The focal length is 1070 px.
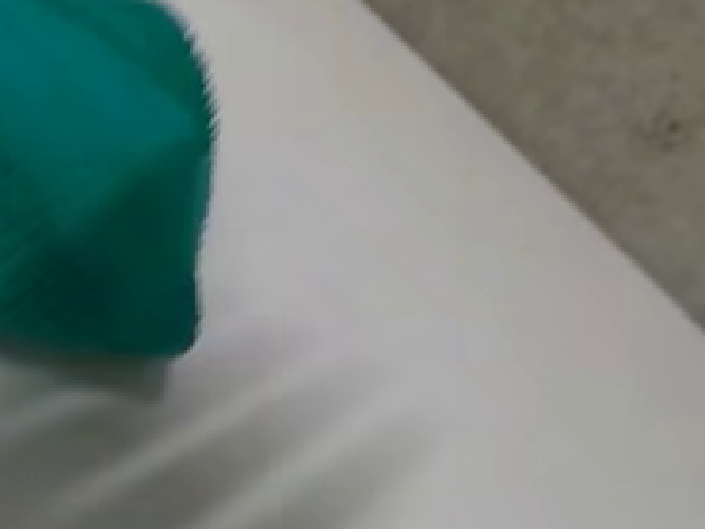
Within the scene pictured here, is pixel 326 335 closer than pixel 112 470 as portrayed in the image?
No

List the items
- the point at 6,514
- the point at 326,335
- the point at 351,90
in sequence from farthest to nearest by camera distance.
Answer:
1. the point at 351,90
2. the point at 326,335
3. the point at 6,514

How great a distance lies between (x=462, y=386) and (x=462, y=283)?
0.272 feet

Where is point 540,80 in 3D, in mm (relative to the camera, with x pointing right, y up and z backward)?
(120, 119, -700)

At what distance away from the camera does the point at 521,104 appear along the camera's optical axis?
70.8 cm

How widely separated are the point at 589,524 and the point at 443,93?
0.366 meters

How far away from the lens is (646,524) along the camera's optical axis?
0.424m

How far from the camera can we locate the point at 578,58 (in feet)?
2.256

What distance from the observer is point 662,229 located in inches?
26.96

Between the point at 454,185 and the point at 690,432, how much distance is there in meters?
0.171

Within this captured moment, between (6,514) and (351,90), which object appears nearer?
(6,514)

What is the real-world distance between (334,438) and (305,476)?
0.082 feet

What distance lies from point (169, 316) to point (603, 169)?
455 mm

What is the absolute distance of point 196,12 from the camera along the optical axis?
51.6 cm

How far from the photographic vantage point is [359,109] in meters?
0.565

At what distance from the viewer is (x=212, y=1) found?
0.544 meters

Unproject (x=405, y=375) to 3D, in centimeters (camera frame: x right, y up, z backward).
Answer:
(1.8, -4.0, -38.5)

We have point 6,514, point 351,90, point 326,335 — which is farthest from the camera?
point 351,90

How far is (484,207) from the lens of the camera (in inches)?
22.77

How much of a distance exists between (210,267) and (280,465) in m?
0.080

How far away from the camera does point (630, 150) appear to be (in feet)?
2.244

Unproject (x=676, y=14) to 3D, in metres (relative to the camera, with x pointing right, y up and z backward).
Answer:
(0.194, 0.150, -0.658)
